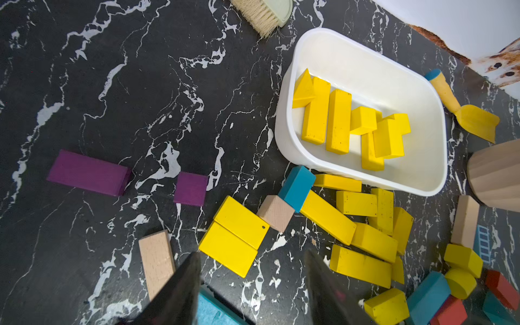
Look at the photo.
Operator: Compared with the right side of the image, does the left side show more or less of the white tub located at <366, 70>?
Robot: less
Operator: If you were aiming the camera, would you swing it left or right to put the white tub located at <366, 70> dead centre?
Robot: right
